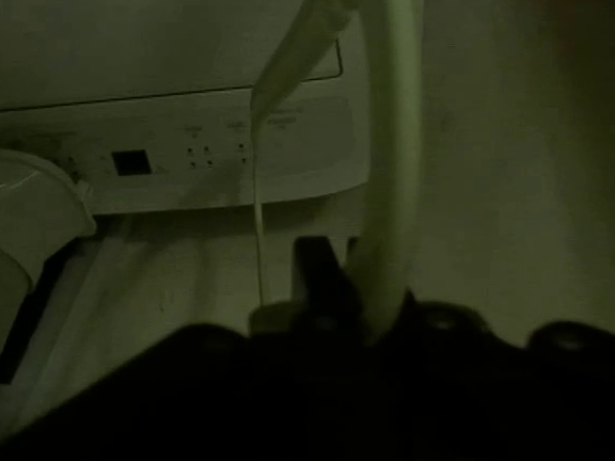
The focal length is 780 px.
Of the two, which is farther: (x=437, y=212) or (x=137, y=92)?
(x=437, y=212)

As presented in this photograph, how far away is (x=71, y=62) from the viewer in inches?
19.78

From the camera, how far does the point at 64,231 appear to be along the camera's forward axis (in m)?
0.567

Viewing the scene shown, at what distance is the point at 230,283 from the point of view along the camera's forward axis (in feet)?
2.165

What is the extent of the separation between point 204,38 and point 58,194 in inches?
6.29

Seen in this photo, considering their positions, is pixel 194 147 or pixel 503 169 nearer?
pixel 194 147

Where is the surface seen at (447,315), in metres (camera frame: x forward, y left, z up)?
(0.135, -0.023, -0.014)

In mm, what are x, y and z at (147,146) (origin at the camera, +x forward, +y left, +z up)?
(546, 114, 60)

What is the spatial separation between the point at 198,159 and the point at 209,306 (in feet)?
0.480

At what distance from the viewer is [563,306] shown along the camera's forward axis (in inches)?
24.08

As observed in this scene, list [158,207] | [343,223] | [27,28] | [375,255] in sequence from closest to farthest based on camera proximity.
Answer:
[375,255]
[27,28]
[158,207]
[343,223]

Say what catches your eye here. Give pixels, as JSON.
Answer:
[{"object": "white hanger", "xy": [398, 120]}]

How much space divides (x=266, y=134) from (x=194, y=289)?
183 millimetres

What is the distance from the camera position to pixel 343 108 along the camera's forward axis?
51.2cm

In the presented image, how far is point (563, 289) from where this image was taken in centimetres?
62.0

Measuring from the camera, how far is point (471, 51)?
84.6cm

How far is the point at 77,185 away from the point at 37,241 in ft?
0.167

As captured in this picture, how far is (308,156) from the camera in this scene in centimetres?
54.0
